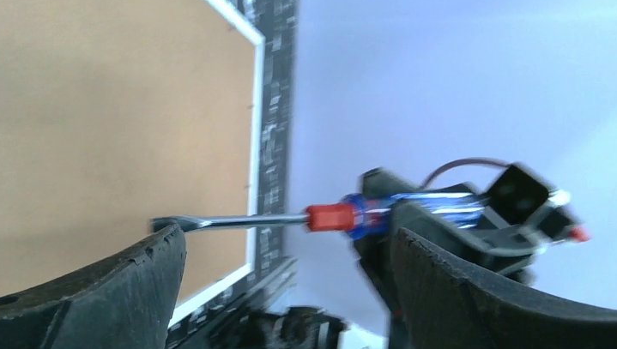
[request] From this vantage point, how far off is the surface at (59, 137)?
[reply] The camera is 8.7 in from the surface at (59, 137).
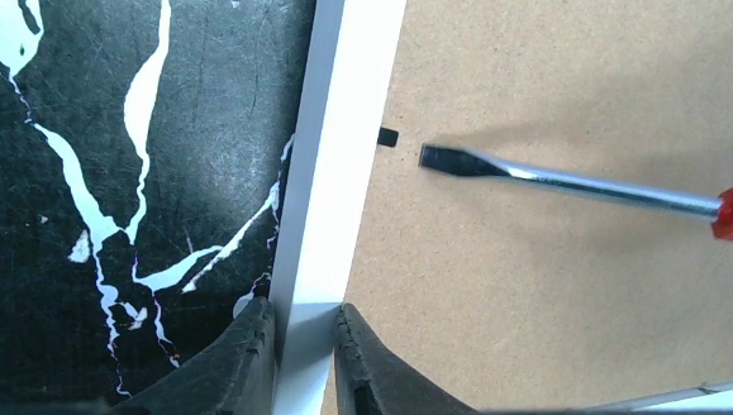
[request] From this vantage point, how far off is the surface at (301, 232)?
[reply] The camera is 5.2 in from the surface at (301, 232).
